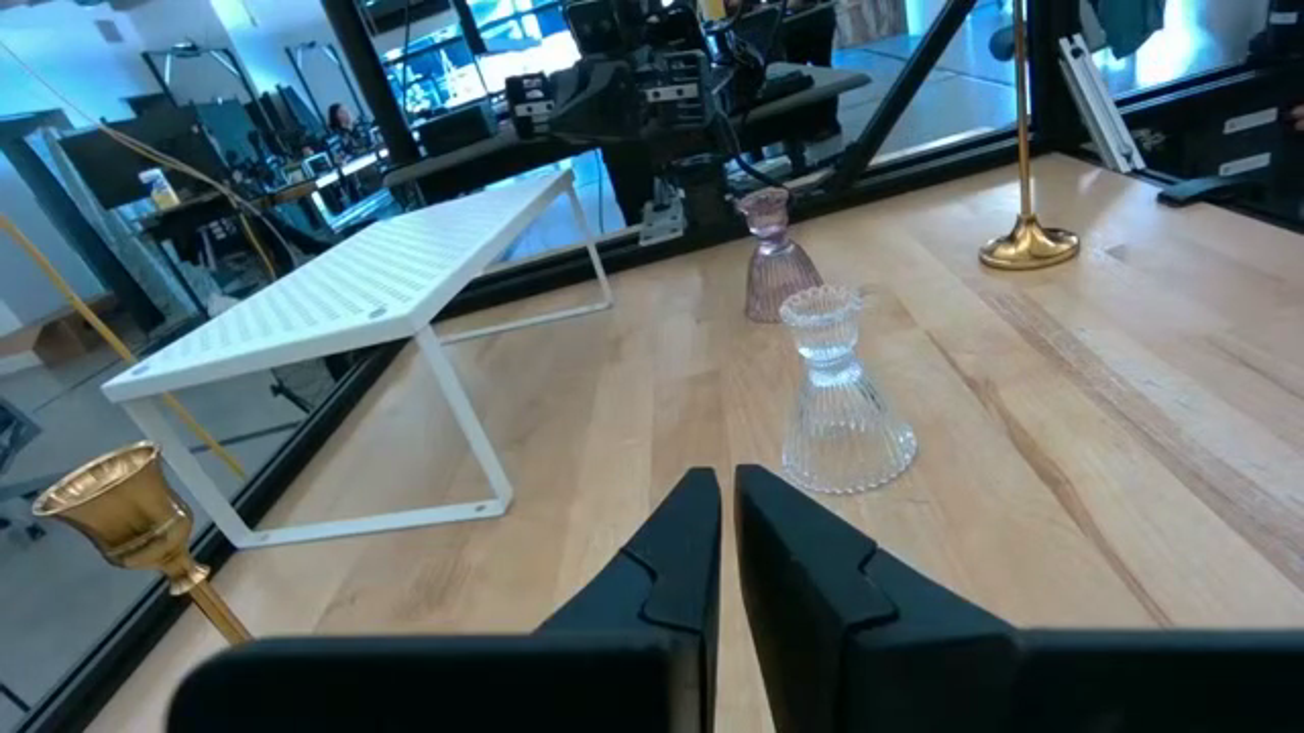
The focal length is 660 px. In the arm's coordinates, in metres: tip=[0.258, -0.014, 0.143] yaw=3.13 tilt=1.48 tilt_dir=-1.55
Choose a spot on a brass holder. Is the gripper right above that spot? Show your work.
Brass holder: pixel (111, 499)
Going straight down, the gripper lands: below the image
Gap right in the image: about -0.171 m
Gap up in the image: about 0.059 m
Image right, in the arm's axes = (cos(yaw), sin(yaw)) = (cos(3.13), sin(3.13)) = (-1.000, 0.012)
Image up, in the arm's axes = (-sin(yaw), cos(yaw)) = (-0.012, -1.000)
Move = gap right * image right + gap up * image up = -0.171 * (-1.000, 0.012) + 0.059 * (-0.012, -1.000) = (0.170, -0.061) m
Goal = tip + move = (0.258, -0.014) + (0.170, -0.061) = (0.428, -0.075) m
Distance to move = sqrt(0.170^2 + (-0.061)^2) = 0.181 m
Lined up (within 0.02 m)? 0.181 >= 0.02, so no
